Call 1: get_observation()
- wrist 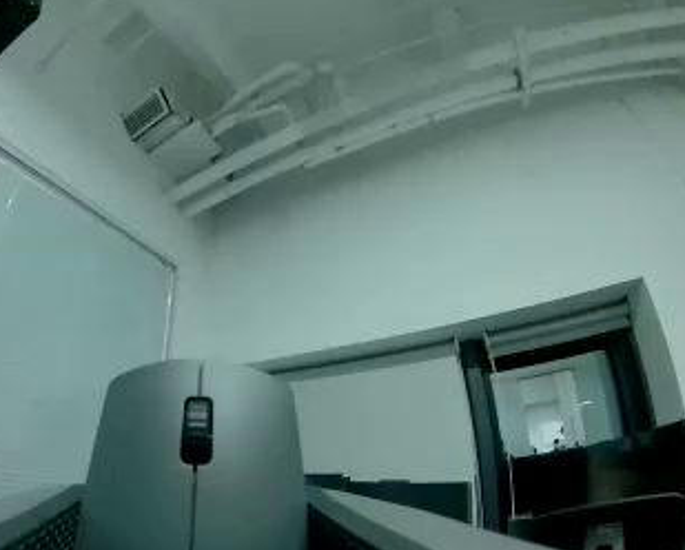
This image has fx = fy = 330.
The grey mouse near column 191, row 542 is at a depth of 64 mm.
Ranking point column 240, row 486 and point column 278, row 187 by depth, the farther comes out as point column 278, row 187.
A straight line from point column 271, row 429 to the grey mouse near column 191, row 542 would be 41 mm long.
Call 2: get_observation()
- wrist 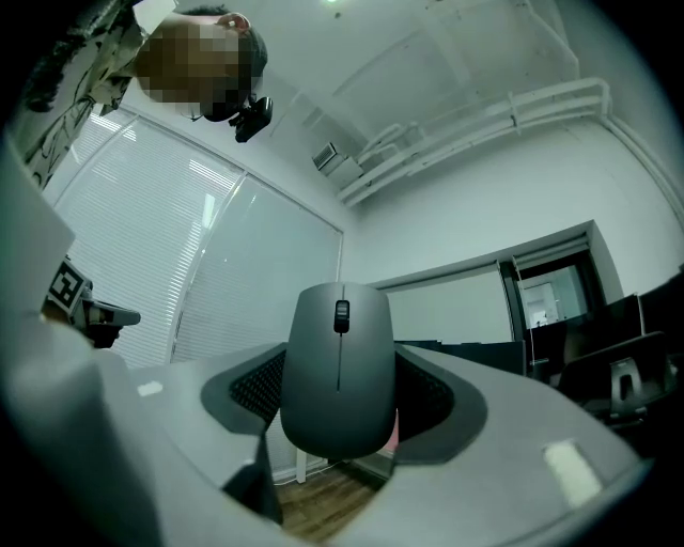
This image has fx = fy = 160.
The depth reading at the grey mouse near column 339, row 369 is 83 mm.
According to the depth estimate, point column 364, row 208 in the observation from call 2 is 2179 mm from the camera.
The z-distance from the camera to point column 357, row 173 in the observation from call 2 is 1781 mm.
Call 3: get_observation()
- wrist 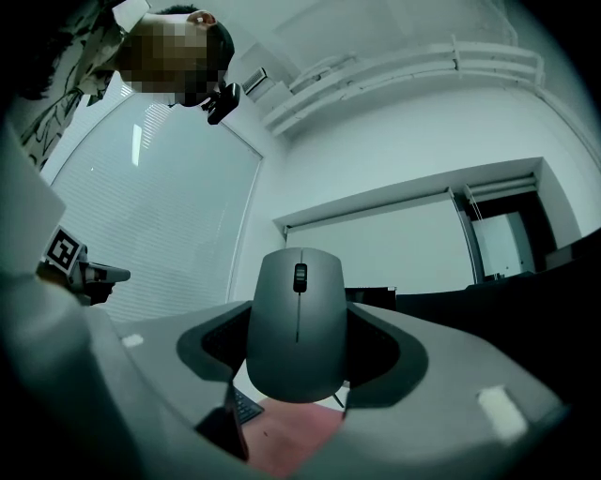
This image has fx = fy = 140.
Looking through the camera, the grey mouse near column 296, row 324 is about 81 mm away.
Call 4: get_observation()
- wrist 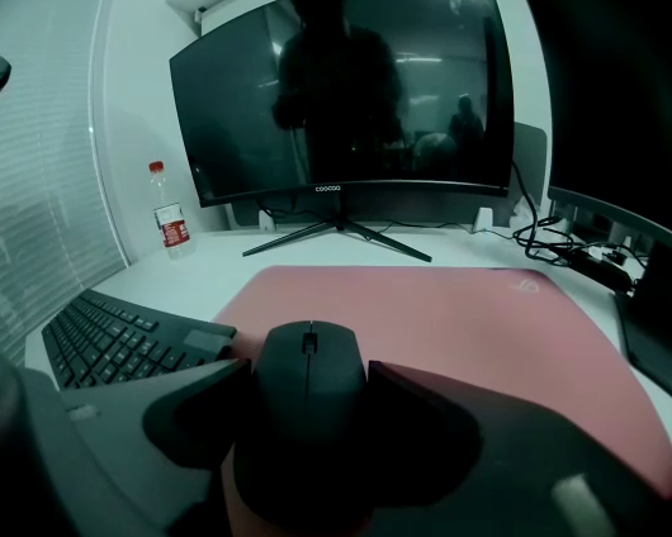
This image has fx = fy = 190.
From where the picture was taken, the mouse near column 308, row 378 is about 91 mm away.
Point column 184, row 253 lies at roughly 366 mm from the camera.
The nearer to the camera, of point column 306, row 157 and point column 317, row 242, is point column 306, row 157.
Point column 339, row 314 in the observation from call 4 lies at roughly 185 mm from the camera.
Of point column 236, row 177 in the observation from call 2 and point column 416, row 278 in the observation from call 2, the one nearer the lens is point column 236, row 177 in the observation from call 2.
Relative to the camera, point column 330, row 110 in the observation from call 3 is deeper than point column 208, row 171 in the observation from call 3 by 554 mm.
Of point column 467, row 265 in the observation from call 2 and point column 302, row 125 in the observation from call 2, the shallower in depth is point column 467, row 265 in the observation from call 2.
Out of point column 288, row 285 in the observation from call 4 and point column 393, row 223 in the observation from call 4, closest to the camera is point column 288, row 285 in the observation from call 4.
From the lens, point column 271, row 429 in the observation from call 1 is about 97 mm away.
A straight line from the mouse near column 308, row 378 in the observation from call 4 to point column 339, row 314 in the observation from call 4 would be 97 mm long.
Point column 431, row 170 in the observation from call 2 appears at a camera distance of 1540 mm.
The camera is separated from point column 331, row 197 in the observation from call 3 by 937 mm.
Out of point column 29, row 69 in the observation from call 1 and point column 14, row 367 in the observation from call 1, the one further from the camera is point column 29, row 69 in the observation from call 1.
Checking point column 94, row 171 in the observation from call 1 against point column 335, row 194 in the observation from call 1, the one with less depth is point column 94, row 171 in the observation from call 1.
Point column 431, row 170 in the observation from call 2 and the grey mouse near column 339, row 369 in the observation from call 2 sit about 2136 mm from each other.
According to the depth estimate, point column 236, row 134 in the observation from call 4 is 281 mm from the camera.
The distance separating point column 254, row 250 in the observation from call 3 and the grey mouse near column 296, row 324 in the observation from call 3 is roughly 1011 mm.
